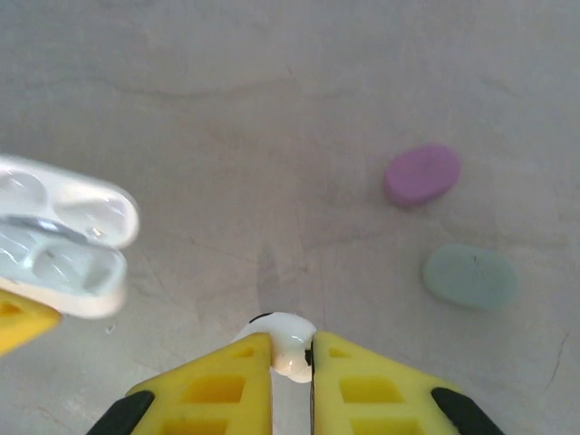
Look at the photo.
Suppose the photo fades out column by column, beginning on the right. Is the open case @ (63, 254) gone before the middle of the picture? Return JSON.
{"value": "no"}

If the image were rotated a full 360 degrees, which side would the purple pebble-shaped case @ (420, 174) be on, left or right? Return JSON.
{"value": "right"}

